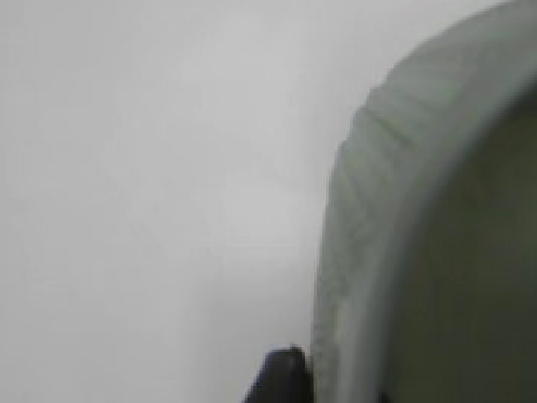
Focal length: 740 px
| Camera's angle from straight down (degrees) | 8 |
